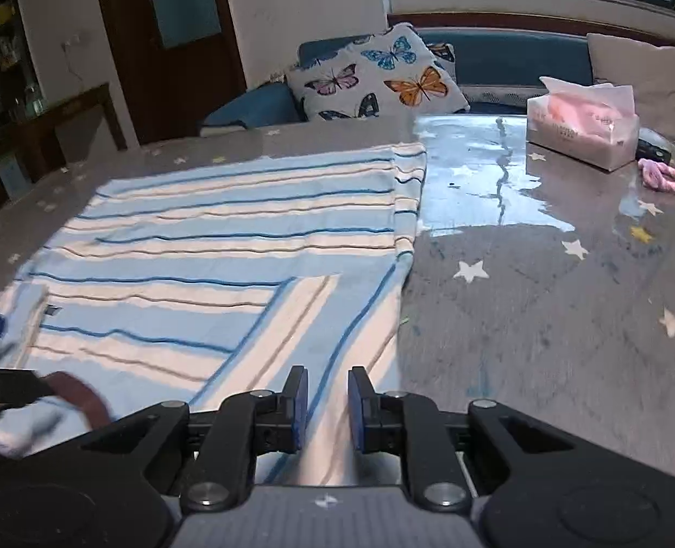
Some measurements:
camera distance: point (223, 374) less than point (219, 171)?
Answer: Yes
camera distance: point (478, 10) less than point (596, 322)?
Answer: No
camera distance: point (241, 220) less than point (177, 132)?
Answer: Yes
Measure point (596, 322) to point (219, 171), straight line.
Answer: Approximately 433 mm.
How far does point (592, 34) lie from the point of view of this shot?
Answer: 1284 mm or so.
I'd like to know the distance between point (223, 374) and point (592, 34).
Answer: roughly 1954 mm
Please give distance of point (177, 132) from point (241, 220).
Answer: It's about 2415 mm.
